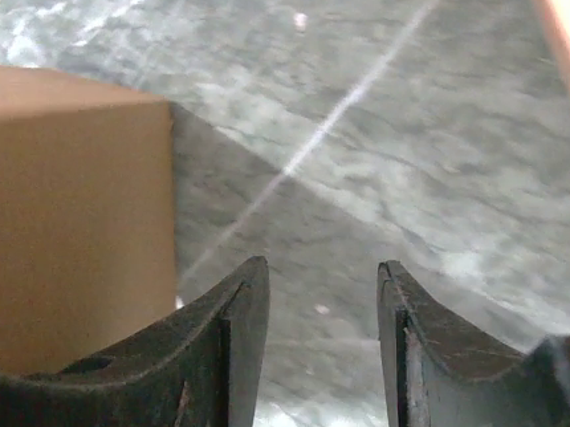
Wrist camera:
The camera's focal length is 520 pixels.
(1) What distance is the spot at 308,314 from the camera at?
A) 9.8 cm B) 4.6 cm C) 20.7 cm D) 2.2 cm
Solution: C) 20.7 cm
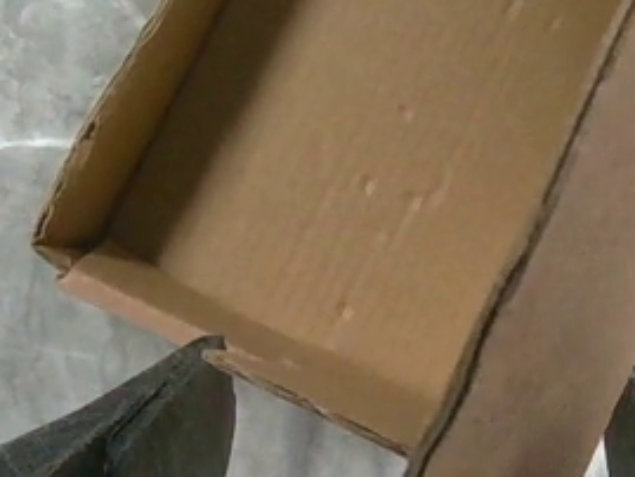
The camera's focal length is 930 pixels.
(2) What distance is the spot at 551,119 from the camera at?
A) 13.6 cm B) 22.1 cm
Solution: B) 22.1 cm
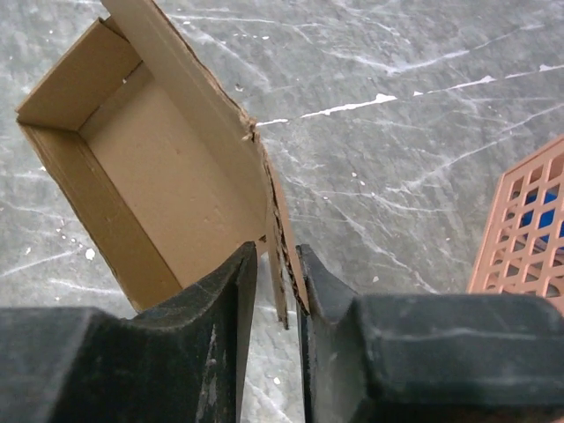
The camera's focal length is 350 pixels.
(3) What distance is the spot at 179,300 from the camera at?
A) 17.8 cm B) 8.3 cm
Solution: B) 8.3 cm
